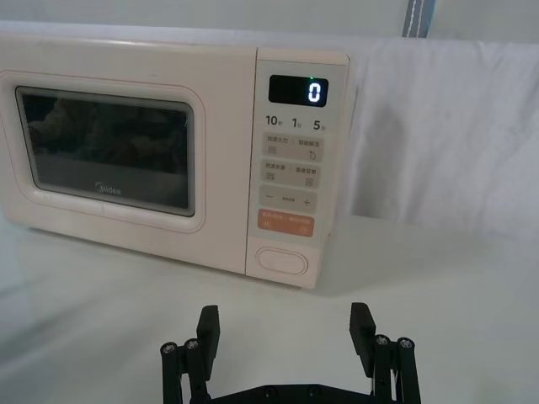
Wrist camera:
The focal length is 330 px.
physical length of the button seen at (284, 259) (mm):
56
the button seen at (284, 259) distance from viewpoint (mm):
357
